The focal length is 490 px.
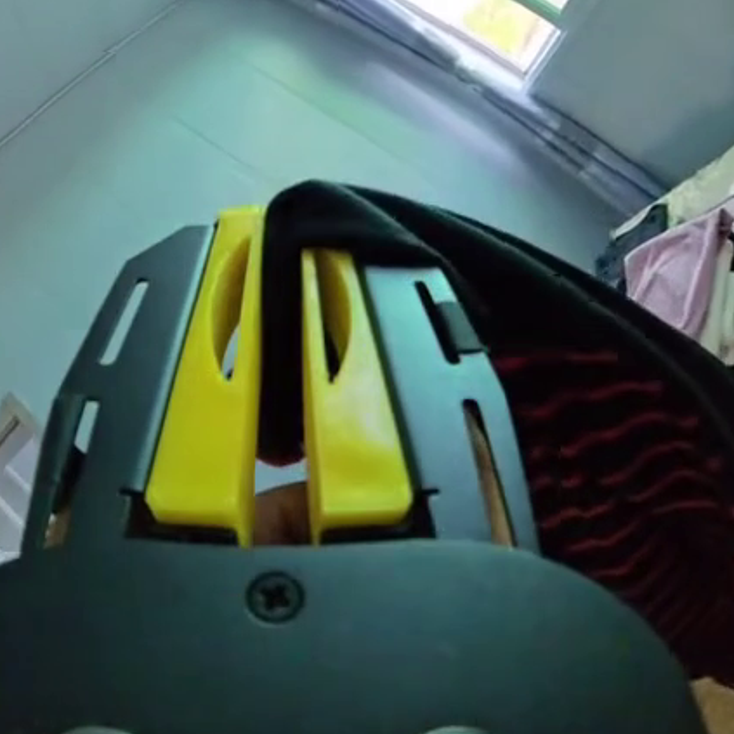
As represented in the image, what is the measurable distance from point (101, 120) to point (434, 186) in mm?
1597

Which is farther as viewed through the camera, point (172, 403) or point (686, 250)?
point (686, 250)

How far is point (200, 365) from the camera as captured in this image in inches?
3.06

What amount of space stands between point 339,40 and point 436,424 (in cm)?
261.2

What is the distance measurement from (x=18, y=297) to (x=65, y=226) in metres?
0.37

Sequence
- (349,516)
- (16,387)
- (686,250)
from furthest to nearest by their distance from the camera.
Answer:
(16,387) → (686,250) → (349,516)

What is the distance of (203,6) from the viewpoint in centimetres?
200.4

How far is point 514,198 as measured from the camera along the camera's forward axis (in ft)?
7.04

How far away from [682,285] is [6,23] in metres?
2.31

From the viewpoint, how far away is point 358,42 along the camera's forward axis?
2.12 metres

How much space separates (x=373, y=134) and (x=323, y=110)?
267 mm

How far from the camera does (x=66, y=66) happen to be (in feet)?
5.51

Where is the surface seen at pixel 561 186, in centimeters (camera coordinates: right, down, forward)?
(98.3, -82.6, 220.3)

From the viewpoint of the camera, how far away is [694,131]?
5.339 ft

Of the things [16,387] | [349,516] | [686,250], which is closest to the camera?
[349,516]

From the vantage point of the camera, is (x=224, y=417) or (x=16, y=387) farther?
(x=16, y=387)

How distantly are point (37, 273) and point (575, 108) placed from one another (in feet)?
8.11

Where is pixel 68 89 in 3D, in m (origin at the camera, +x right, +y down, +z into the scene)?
(-1.452, -1.289, 1.791)

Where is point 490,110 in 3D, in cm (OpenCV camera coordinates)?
(63.4, -118.6, 209.3)

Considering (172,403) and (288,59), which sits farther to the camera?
(288,59)

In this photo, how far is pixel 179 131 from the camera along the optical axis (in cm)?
188.0

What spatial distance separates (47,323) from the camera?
1672 mm

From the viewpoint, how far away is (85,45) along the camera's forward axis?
5.504 ft
